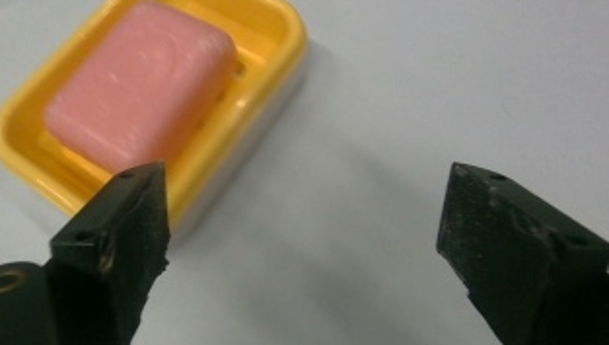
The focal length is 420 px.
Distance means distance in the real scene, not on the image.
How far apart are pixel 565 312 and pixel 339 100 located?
0.518ft

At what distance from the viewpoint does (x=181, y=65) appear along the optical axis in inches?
6.77

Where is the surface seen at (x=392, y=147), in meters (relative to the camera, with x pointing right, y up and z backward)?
(0.041, 0.012, -0.208)

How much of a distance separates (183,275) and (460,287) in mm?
117

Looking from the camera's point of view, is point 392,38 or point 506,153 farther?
point 392,38

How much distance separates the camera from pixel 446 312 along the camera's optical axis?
180 mm

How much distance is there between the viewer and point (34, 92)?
174 mm

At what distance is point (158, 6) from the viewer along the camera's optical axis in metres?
0.185

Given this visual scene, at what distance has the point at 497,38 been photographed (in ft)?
0.768

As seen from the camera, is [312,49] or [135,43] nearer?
[135,43]

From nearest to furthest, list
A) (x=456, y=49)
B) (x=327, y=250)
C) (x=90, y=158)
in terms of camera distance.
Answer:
(x=90, y=158), (x=327, y=250), (x=456, y=49)

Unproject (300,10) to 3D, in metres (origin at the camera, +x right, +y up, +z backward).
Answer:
(-0.003, 0.091, -0.238)

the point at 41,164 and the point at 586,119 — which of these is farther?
the point at 586,119

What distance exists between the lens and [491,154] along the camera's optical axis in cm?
20.8

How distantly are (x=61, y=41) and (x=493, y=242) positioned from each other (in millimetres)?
240

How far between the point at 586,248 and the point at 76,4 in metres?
0.267

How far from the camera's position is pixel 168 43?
17.6 cm

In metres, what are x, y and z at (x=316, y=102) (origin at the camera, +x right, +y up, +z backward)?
(0.005, 0.035, -0.216)

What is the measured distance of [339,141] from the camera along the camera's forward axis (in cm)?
20.8

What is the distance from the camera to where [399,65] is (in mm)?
226

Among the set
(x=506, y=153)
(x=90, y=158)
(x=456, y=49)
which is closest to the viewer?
(x=90, y=158)

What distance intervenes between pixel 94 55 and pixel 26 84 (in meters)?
0.034

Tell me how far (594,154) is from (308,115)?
13.4 cm
